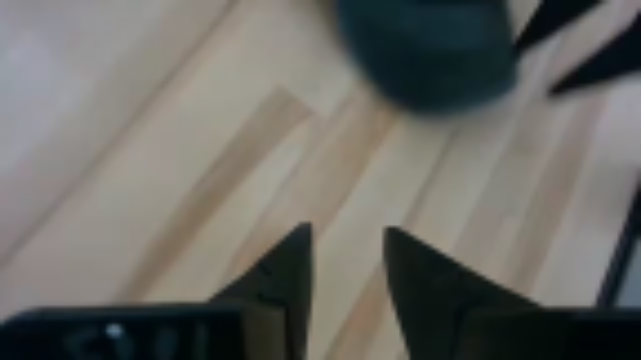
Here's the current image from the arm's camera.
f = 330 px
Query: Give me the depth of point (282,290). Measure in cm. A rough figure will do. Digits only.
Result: 7
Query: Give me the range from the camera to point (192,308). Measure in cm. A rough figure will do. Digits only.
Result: 4
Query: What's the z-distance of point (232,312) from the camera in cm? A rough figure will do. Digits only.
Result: 4
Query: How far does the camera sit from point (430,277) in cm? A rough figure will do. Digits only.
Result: 7
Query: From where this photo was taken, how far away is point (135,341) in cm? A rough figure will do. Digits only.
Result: 4
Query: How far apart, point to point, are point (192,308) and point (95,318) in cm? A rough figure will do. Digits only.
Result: 1
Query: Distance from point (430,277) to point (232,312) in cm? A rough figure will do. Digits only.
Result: 5
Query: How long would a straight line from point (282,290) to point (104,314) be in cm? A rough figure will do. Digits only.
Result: 3
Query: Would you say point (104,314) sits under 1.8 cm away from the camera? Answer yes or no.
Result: no
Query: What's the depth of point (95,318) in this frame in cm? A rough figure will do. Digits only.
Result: 4
